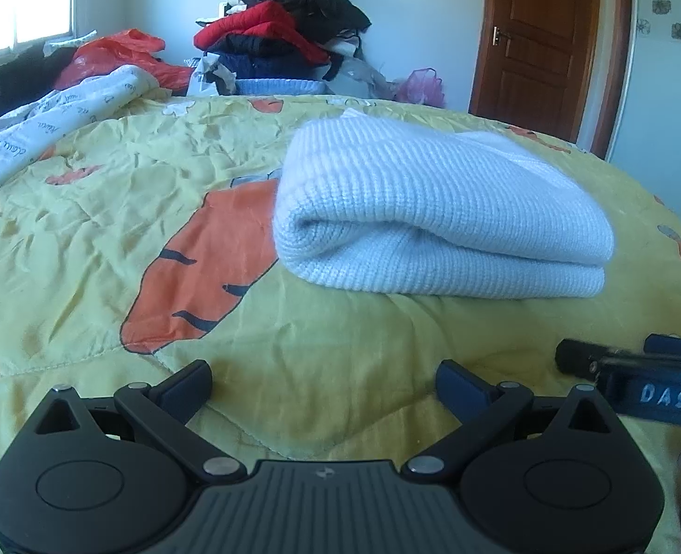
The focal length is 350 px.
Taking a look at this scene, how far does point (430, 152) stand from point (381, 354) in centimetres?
11.9

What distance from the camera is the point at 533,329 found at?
185mm

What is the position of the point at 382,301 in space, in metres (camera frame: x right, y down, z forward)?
(0.023, 0.014, 0.192)

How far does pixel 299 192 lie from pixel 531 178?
158mm

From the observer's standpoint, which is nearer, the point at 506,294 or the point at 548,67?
the point at 506,294

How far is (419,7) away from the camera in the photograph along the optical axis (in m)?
1.749

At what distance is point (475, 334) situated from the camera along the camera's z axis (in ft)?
0.582

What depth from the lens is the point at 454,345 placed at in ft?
0.559

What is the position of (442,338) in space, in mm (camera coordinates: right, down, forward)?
(53, 32, 172)

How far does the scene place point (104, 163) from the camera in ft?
1.108

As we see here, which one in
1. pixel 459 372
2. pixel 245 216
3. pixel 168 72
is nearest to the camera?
pixel 459 372

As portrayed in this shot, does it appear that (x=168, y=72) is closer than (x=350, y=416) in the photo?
No

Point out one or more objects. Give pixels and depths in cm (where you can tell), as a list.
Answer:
- white printed blanket (27, 124)
- yellow carrot-print quilt (97, 249): 20.2 cm
- brown door (543, 40): 167.7 cm
- white ribbed knit garment (422, 212): 16.6 cm
- red plastic bag (115, 54): 68.5 cm

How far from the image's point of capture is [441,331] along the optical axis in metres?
0.176

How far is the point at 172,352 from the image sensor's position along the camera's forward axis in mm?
151

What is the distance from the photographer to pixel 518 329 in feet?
0.604

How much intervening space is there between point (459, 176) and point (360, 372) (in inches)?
4.60

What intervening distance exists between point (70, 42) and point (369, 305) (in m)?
2.459
